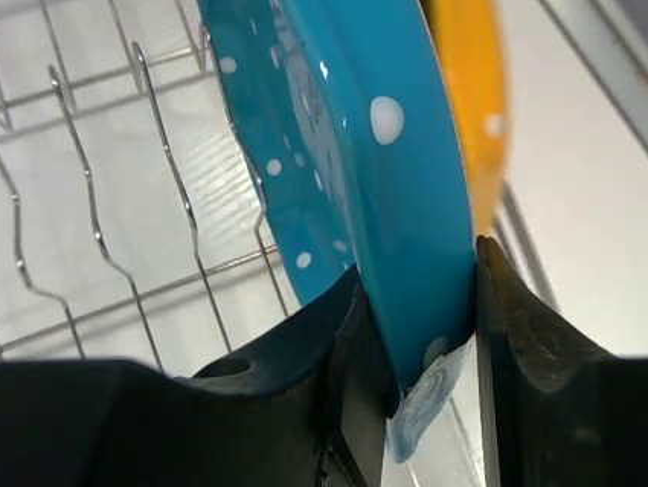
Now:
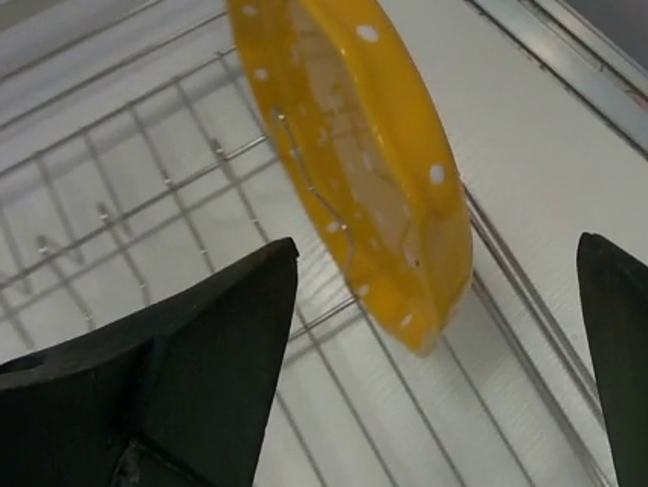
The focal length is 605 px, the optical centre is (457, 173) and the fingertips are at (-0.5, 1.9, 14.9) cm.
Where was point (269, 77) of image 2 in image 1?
out of view
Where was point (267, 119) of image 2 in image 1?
[206, 30]
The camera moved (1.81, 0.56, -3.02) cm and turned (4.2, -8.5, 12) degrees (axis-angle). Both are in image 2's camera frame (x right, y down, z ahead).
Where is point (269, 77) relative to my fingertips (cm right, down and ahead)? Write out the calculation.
Match in image 1: out of view, so can't triangulate
Estimated depth ≈ 30.6 cm
Right of the camera = (x - centre x) * depth / focal length = (269 - 457) * 30.6 / 605 = -9.5 cm
Down from the camera = (y - centre y) * depth / focal length = (77 - 173) * 30.6 / 605 = -4.9 cm
Offset = (right, down, depth) - fingertips = (-9.5, -4.9, 30.6) - (-0.5, 1.9, 14.9) = (-9.0, -6.8, 15.7) cm
Between the fingers? no
